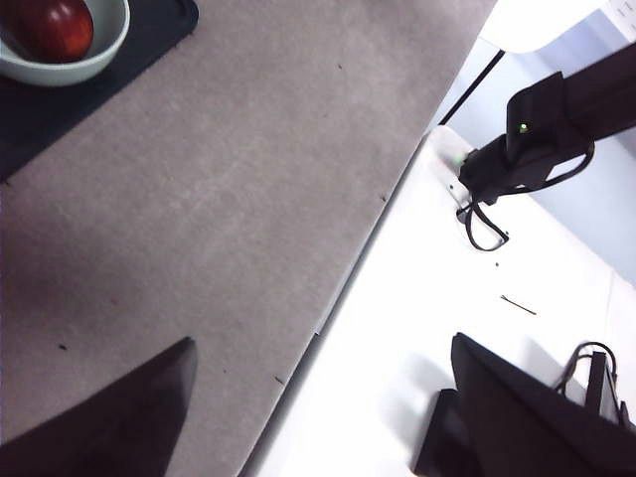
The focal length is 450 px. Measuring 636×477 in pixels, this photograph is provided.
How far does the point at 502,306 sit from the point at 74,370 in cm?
42.5

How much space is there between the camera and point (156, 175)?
0.376 metres

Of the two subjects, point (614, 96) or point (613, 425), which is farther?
point (614, 96)

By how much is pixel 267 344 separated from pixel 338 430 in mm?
94

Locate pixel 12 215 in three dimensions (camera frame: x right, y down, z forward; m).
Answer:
(-0.220, -0.017, 0.319)

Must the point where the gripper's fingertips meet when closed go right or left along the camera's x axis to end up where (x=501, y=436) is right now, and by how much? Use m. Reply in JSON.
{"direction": "right", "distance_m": 0.035}

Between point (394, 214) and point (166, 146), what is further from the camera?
point (394, 214)

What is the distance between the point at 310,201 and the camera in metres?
0.440

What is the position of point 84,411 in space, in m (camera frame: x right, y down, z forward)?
(-0.045, 0.032, 0.084)

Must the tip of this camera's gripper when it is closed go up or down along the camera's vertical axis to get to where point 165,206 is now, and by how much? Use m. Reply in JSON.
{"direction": "up", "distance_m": 0.057}

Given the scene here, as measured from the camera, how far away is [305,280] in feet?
1.346

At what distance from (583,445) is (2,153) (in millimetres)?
384

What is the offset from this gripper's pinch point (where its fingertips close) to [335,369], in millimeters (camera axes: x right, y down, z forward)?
(8, 84, 272)

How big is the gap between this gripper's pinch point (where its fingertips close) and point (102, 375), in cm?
25.5

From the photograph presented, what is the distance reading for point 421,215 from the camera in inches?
19.74

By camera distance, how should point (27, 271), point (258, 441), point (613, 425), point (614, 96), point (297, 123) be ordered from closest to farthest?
point (613, 425) < point (27, 271) < point (258, 441) < point (614, 96) < point (297, 123)

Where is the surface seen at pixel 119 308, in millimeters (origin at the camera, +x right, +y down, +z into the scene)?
(-151, 51, 332)

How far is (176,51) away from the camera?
0.422 m

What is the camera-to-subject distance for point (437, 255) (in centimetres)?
49.2

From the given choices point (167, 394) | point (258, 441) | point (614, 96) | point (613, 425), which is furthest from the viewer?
point (614, 96)

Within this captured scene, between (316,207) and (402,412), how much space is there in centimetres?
20.8

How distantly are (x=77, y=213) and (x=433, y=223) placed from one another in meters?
0.349

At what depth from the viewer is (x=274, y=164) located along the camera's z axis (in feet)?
1.424

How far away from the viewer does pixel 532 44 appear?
1233 millimetres

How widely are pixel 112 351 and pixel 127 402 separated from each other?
265 mm

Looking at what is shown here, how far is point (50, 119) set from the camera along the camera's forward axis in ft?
1.142

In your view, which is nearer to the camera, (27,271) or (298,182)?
(27,271)
